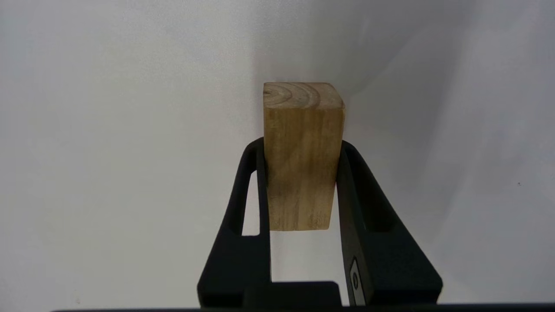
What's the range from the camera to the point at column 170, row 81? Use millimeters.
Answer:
approximately 139 mm
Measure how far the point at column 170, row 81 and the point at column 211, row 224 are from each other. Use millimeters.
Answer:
approximately 101 mm
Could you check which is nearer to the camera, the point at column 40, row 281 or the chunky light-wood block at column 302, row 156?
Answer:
the chunky light-wood block at column 302, row 156
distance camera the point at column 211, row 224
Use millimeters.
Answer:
approximately 195 mm
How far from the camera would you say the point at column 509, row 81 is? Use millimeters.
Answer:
approximately 118 mm
